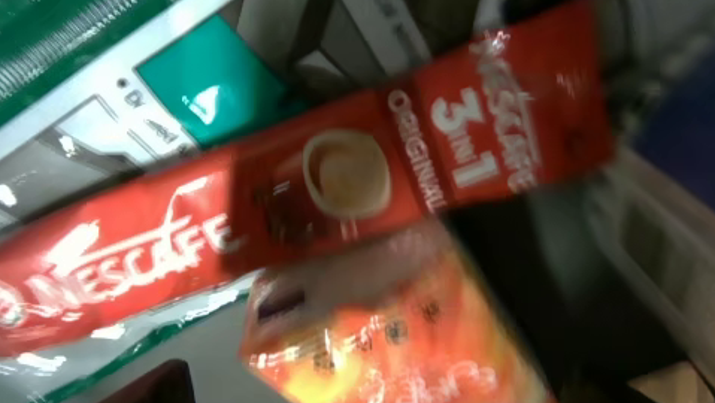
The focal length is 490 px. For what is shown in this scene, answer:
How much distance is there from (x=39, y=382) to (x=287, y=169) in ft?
0.335

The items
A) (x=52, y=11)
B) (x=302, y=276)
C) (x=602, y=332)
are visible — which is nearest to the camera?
(x=52, y=11)

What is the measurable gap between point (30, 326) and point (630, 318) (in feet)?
0.490

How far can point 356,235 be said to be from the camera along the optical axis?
98mm

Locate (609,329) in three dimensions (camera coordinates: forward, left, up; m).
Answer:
(0.128, -0.069, -0.035)

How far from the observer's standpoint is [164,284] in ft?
0.346

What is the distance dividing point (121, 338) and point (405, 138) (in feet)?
0.303

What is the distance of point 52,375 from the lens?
0.133 metres

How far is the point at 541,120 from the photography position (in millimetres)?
89

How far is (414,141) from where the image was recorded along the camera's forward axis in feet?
0.293

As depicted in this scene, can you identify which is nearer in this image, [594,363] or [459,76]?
[459,76]

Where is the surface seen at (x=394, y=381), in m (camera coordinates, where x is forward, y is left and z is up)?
(0.102, -0.008, -0.038)

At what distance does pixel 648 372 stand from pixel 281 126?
0.401ft

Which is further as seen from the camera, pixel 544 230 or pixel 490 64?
pixel 544 230

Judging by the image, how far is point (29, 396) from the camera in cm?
13.7

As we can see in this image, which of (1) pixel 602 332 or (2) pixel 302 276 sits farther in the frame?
(1) pixel 602 332

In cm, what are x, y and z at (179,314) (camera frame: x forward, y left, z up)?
(12.4, 4.5, -2.9)

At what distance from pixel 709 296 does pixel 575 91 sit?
0.135 ft

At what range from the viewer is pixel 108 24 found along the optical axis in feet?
0.281

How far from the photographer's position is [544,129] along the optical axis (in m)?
0.089

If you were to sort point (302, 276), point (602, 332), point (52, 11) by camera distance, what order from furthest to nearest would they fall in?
point (602, 332) > point (302, 276) > point (52, 11)

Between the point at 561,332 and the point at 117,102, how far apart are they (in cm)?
12.1

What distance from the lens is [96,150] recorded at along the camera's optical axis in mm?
97
